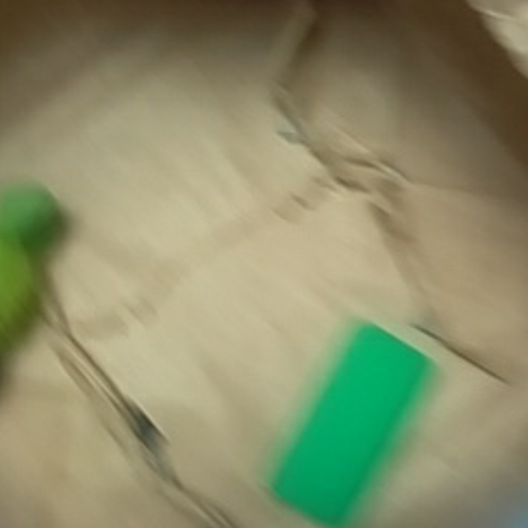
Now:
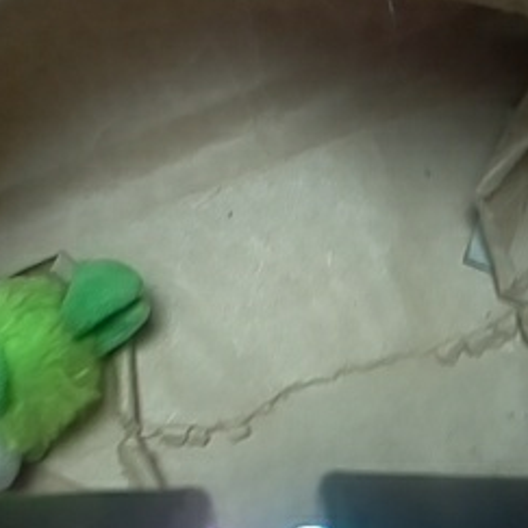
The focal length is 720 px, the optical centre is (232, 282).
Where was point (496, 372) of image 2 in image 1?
[326, 214]
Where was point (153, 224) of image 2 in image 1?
[38, 170]
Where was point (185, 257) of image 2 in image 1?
[69, 188]
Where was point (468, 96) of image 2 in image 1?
[255, 13]
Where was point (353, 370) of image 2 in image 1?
[218, 239]
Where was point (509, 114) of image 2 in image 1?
[289, 18]
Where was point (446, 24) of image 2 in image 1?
out of view
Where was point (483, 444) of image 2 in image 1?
[329, 267]
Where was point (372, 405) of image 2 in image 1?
[239, 261]
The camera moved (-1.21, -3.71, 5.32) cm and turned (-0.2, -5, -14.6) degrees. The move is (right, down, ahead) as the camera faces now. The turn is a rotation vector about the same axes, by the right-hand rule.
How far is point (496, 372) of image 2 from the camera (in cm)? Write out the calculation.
In image 1: (326, 214)
Lens distortion: small
With the camera's turn undone = (326, 214) rotated by (0.2, 5, 14.6) degrees = (405, 245)
Shift in y = 245 - 372 = -127 px
Pixels from centre = 245 - 282 = -37 px
Depth = (focal length * move down - pixels from centre * move ahead) / shift = (720 * (-3.71) - (-37) * 5.32) / (-127) = (-2671.2 - (-196.84)) / (-127) = -2474.36 / (-127) = 19.5 cm
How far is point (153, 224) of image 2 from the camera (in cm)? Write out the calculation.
In image 1: (38, 170)
Lens distortion: small
With the camera's turn undone = (38, 170) rotated by (0.2, 5, 14.6) degrees = (137, 133)
Shift in y = 133 - 224 = -91 px
Pixels from centre = 133 - 282 = -149 px
Depth = (focal length * move down - pixels from centre * move ahead) / shift = (720 * (-3.71) - (-149) * 5.32) / (-91) = (-2671.2 - (-792.68)) / (-91) = -1878.52 / (-91) = 20.6 cm
